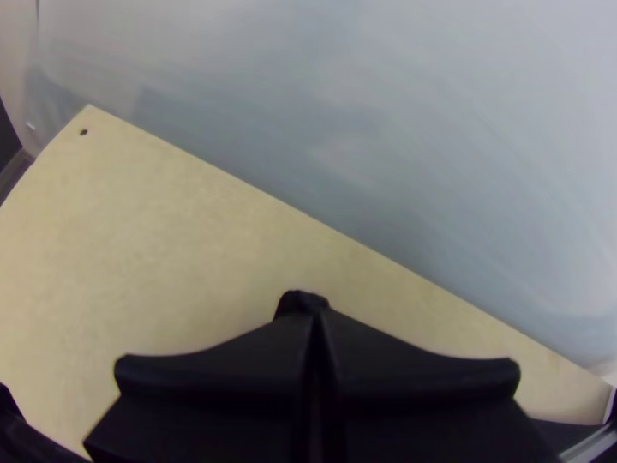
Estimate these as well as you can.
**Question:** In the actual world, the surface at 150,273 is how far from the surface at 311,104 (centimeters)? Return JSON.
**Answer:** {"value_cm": 21.8}

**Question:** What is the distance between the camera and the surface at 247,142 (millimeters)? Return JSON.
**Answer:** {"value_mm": 346}

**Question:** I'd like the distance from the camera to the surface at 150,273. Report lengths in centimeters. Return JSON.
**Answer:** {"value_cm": 16.1}

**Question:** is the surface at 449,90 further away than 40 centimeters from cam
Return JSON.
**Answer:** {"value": false}

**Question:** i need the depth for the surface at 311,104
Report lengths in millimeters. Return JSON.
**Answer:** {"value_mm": 279}

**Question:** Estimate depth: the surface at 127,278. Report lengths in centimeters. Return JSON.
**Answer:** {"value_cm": 15.4}

